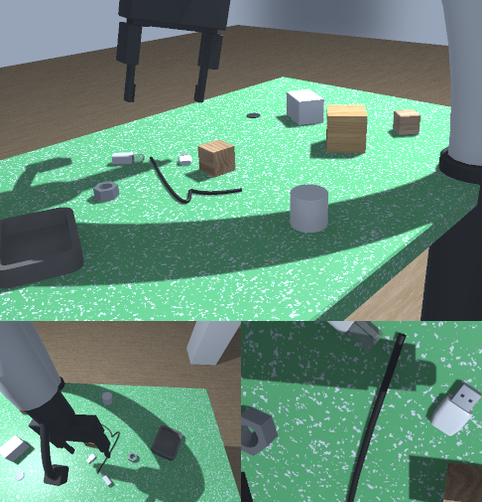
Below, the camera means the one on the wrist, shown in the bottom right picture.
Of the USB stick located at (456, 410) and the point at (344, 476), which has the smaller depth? Should be the USB stick located at (456, 410).
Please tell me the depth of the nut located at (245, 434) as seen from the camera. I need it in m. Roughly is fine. Somewhere near 0.24 m.
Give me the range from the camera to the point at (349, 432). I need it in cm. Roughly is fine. About 22 cm from the camera.
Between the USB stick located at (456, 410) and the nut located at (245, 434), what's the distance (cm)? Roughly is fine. The distance is about 14 cm.
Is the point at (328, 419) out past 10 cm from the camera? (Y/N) Y.
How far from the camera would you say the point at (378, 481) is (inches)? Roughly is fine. Roughly 9 in from the viewpoint.
